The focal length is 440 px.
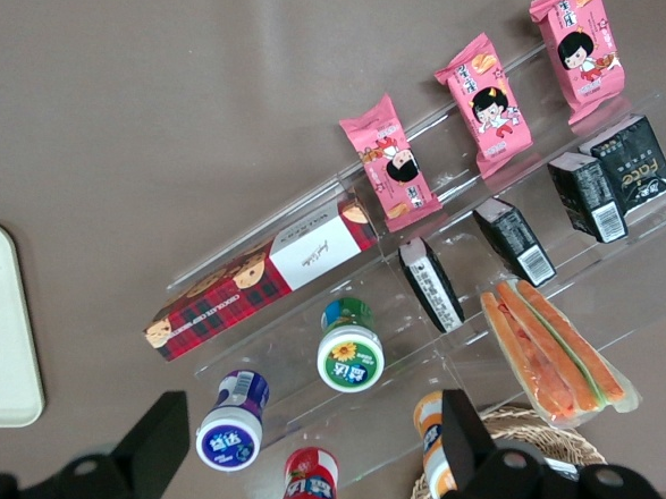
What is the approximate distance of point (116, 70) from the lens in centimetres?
45.8

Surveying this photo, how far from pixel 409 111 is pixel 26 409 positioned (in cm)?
59.6

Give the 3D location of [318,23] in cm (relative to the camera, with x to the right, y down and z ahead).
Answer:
(-1.5, -23.2, 44.4)

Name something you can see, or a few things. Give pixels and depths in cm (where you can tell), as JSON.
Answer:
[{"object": "sandwich", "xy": [555, 351], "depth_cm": 30.0}, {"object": "clear display rack", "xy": [421, 361]}]

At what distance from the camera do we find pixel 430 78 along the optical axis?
45.5cm

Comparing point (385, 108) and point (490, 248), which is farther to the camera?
point (490, 248)

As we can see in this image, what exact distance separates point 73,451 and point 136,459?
23.55 inches

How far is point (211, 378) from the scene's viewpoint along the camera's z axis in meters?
0.52

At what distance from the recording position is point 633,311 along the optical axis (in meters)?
0.52

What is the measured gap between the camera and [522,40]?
0.44 meters

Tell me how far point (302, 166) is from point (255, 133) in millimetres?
61

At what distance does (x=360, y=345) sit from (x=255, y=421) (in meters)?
0.12

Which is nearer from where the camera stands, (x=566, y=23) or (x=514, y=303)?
(x=514, y=303)

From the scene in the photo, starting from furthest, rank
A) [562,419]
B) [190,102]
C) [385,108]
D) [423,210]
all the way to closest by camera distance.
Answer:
[190,102] > [423,210] > [385,108] > [562,419]

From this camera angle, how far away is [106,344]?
0.54 m

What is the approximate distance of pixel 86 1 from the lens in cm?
44.1

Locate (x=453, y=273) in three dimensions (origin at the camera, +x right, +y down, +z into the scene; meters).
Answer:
(0.131, 0.027, 0.472)

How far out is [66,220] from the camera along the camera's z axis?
501 millimetres
